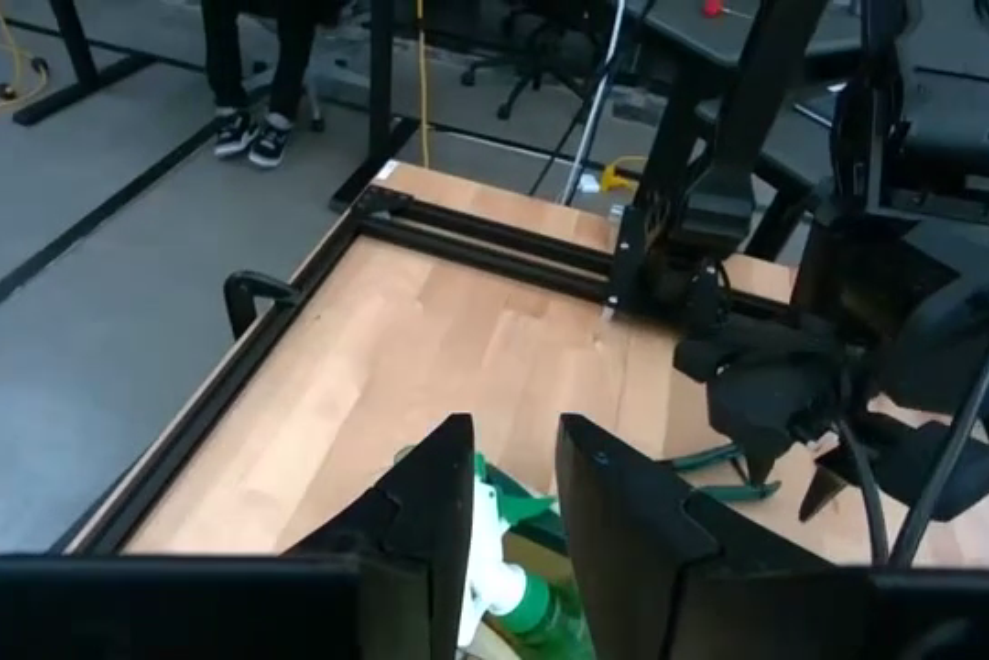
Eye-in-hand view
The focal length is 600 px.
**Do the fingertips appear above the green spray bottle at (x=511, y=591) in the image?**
Yes.

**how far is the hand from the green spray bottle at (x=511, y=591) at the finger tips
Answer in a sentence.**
From the fingertips, the distance to the green spray bottle at (x=511, y=591) comes to 22cm.

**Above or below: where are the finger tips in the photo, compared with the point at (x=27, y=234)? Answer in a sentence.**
The finger tips appear below the point at (x=27, y=234) in the photo.

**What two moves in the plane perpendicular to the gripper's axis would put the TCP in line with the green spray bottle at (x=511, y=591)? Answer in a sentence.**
The alignment correction needed for the green spray bottle at (x=511, y=591) in the gripper frame is 2cm to the right and 17cm down.

